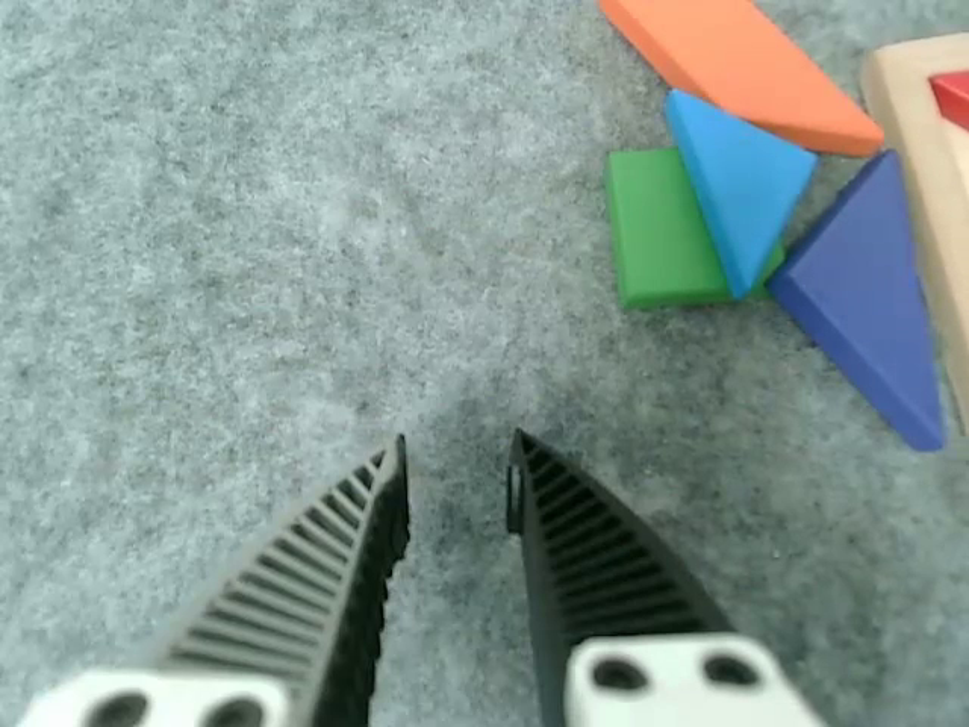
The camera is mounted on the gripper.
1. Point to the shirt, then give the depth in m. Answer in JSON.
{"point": null, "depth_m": null}
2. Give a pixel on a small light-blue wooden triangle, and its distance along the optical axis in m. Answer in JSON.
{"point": [742, 182], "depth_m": 0.137}
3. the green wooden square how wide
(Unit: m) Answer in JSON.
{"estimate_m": 0.018}
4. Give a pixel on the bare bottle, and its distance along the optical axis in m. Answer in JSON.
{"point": null, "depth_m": null}
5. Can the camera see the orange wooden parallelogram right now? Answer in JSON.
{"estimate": true}
